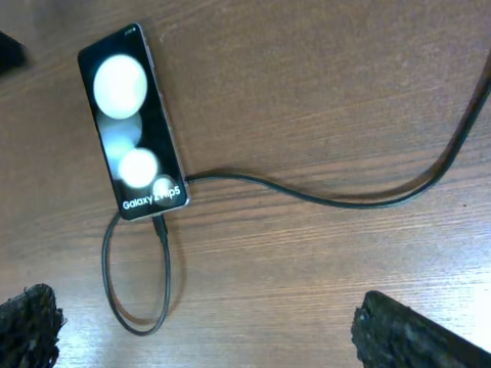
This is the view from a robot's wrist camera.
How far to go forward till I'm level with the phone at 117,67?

239 mm

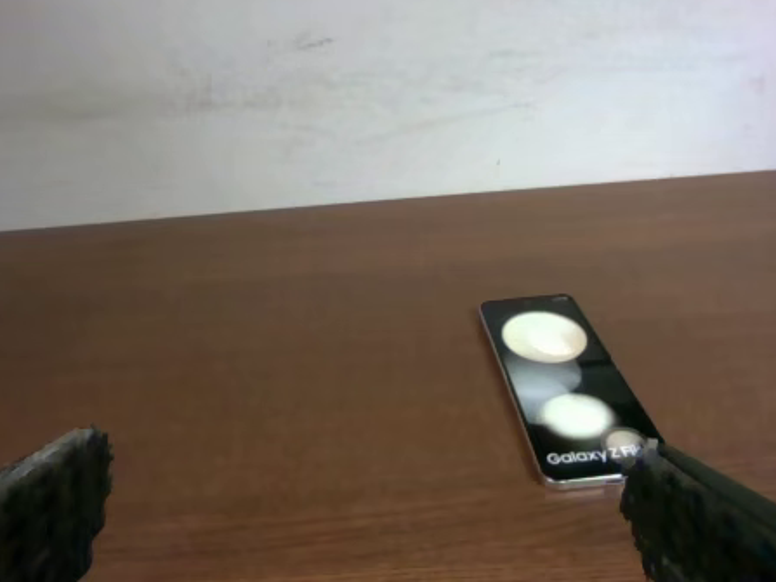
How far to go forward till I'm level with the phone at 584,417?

181 mm

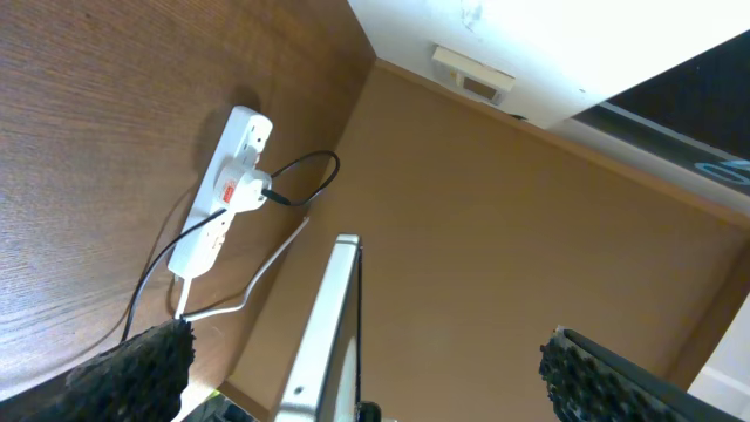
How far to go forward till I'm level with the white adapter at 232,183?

295 mm

